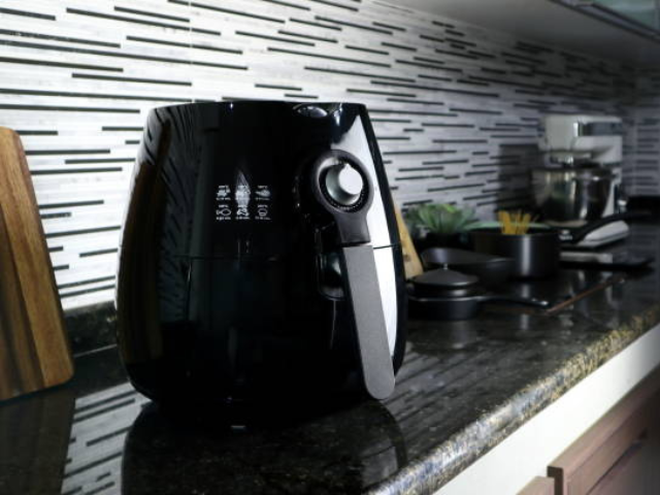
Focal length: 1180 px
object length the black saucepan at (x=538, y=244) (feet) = 1
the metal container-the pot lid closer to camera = pot lid
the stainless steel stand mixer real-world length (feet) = 1
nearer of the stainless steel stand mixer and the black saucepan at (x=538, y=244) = black saucepan
